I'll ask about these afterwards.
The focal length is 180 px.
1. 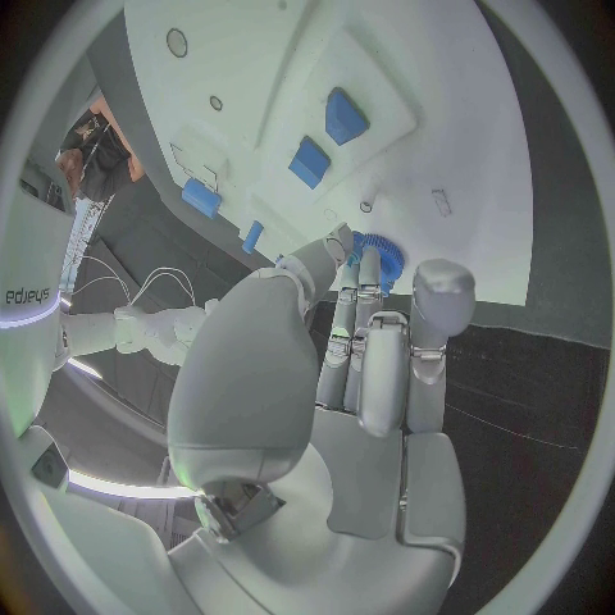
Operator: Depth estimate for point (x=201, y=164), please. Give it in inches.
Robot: 5.7 in
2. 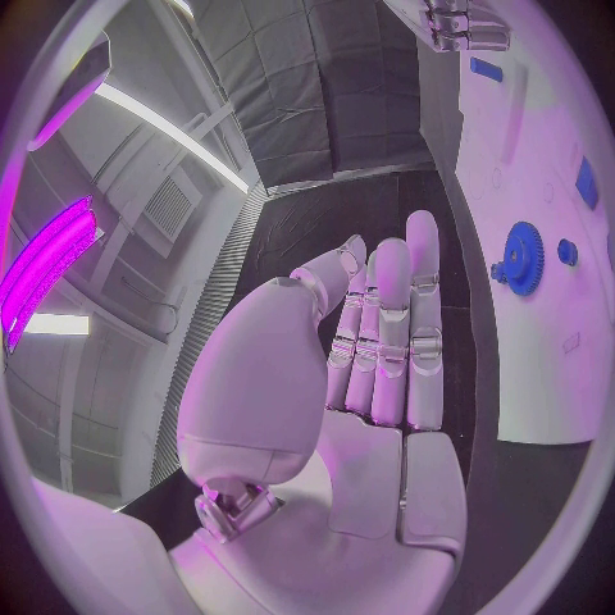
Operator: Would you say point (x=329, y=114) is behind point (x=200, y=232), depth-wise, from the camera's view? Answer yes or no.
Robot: No
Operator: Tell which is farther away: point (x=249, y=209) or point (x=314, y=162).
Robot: Point (x=249, y=209)
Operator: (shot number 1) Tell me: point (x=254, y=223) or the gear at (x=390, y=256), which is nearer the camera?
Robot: The gear at (x=390, y=256)
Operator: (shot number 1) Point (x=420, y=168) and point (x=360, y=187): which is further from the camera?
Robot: Point (x=360, y=187)
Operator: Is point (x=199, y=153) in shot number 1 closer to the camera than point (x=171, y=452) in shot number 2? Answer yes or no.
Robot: Yes
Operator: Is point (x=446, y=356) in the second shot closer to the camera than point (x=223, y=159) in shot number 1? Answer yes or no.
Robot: No
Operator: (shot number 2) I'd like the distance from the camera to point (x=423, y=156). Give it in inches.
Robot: 35.1 in
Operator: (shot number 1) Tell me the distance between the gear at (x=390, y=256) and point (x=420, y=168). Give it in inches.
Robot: 2.8 in
